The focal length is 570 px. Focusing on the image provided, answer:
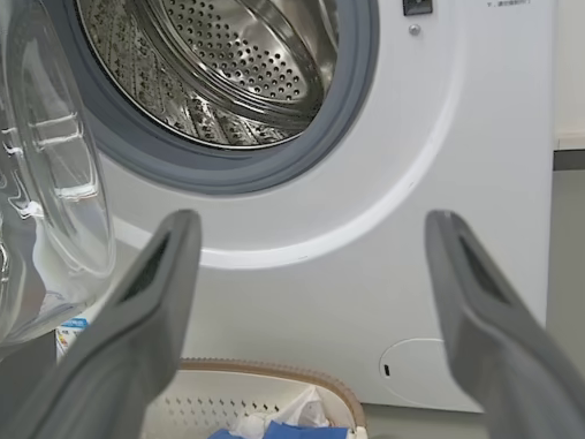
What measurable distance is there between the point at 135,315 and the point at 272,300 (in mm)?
540

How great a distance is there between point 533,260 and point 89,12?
51.1 centimetres

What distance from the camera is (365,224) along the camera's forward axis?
1.771ft

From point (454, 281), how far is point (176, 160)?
52.6 centimetres

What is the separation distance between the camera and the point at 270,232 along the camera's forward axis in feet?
1.934

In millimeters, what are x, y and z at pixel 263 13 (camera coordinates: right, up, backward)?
(-45, 314, -849)

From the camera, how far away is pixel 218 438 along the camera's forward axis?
61.5 cm

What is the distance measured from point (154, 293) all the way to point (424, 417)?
66.5 centimetres

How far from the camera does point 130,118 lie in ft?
2.038

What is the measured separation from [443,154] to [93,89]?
1.213ft

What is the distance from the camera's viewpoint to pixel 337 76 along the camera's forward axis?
18.71 inches

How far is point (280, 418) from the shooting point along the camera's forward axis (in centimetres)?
59.1

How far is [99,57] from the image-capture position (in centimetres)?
61.6

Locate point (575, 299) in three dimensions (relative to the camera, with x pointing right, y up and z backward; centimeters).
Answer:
(40.0, -11.2, -80.0)

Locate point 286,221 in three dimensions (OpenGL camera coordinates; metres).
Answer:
(-0.007, -0.001, -0.577)

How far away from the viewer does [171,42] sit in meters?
0.898

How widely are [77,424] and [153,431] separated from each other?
643mm

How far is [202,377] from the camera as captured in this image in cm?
62.6
